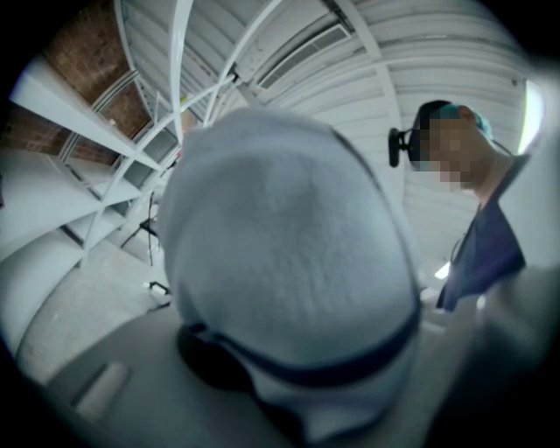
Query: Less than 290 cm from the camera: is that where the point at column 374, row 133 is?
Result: Yes.
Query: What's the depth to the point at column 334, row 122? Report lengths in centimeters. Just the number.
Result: 145.2
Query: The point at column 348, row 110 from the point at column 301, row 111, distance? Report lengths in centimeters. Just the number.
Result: 70.1
